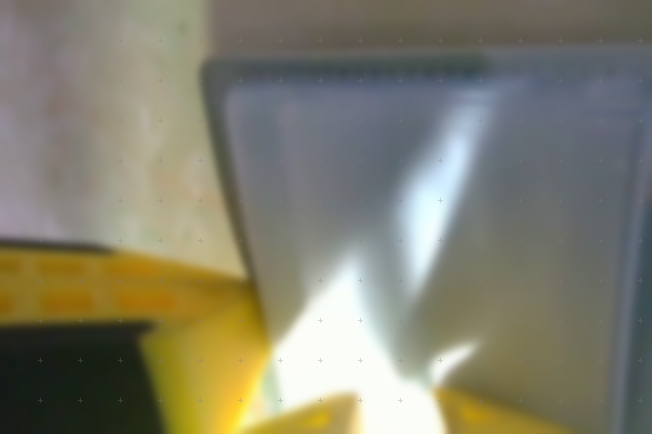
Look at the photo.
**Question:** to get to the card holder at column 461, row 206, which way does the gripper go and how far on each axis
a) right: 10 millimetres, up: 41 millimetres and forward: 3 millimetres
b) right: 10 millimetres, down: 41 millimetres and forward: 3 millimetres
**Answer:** a)

